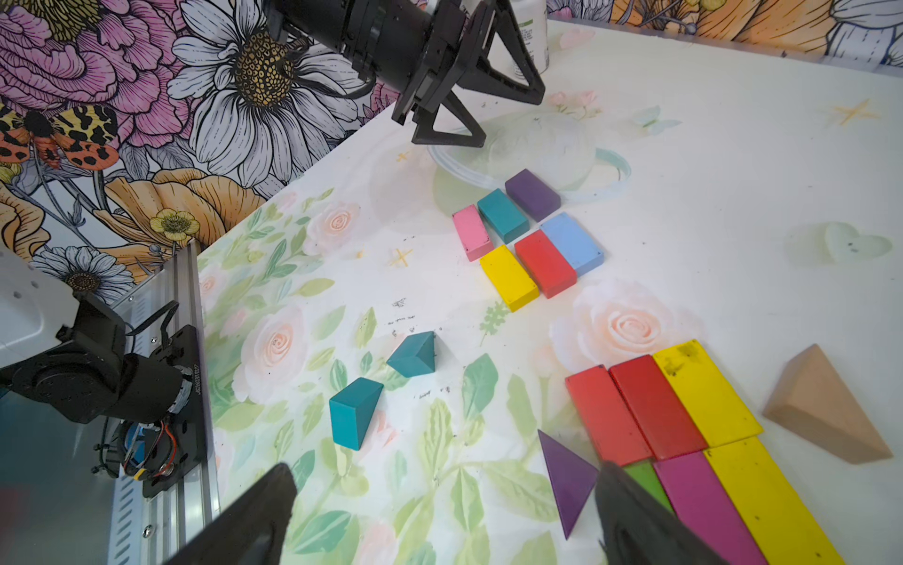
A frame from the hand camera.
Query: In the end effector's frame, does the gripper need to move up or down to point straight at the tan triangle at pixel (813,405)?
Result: For pointing at the tan triangle at pixel (813,405), the required vertical shift in the gripper's own frame is down.
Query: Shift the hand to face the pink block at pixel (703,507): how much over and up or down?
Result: 145 millimeters to the right and 90 millimeters down, then it's aligned.
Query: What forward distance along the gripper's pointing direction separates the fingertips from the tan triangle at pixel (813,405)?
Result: Something like 68 millimeters.
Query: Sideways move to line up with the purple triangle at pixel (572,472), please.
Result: Around 78 millimeters to the right.
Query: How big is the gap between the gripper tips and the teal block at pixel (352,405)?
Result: Estimated at 194 millimeters.
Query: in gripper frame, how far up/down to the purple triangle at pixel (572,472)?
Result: The up/down move of the end effector in its own frame that lines it up with the purple triangle at pixel (572,472) is 88 millimeters down.
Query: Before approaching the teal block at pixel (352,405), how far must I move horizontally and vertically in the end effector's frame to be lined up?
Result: Aligning the claw with the teal block at pixel (352,405) in the gripper's own frame takes 78 millimeters to the left and 110 millimeters down.
